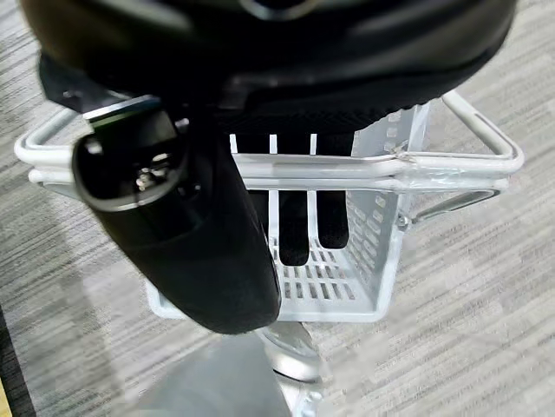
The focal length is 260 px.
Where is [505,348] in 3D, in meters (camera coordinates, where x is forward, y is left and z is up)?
(0.566, -0.499, -0.290)

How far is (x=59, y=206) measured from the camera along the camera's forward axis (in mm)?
694

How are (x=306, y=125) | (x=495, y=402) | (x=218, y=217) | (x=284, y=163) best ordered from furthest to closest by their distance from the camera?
(x=495, y=402) > (x=284, y=163) > (x=306, y=125) > (x=218, y=217)

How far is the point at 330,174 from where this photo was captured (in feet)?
0.407

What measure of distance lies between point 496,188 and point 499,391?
667 mm

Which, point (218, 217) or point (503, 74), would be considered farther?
point (503, 74)

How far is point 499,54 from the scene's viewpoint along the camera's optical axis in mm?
687

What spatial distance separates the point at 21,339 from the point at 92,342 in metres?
0.187

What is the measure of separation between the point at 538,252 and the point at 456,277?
0.657ft

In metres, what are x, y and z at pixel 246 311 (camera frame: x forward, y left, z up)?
(0.084, 0.010, -0.031)

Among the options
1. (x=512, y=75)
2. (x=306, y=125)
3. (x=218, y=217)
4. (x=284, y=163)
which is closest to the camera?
(x=218, y=217)

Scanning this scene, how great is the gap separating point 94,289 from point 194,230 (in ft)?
2.456

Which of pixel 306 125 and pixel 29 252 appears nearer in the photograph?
pixel 306 125

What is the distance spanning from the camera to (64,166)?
0.430ft

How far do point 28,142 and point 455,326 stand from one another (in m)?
0.745

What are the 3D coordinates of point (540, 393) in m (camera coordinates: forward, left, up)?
(0.545, -0.570, -0.384)

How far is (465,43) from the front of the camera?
5.0cm

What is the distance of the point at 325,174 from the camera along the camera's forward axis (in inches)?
4.87

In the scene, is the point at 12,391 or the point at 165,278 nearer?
the point at 165,278

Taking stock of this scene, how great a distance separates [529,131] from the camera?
2.112ft

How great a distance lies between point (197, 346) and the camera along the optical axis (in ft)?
1.982

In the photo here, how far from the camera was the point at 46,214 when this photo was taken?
69.1cm

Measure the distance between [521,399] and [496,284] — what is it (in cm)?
24.4
